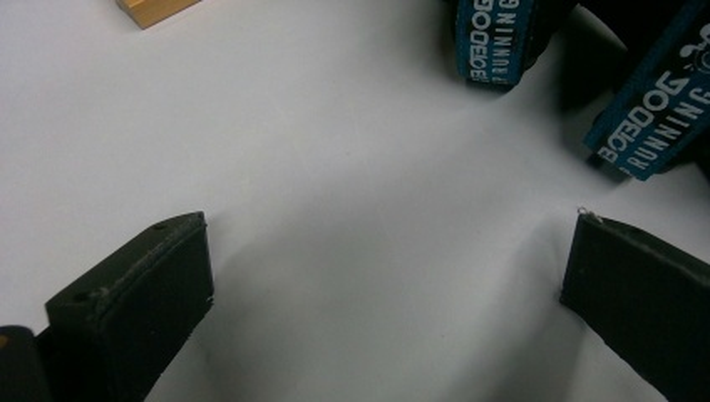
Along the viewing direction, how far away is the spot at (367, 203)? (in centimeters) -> Looks like 11.4 cm.
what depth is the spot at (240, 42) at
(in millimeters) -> Its depth is about 144 mm.
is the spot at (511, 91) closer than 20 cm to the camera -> yes
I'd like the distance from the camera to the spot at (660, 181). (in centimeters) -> Somewhere near 11.7 cm.
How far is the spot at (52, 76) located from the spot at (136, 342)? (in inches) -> Close to 5.1 in.
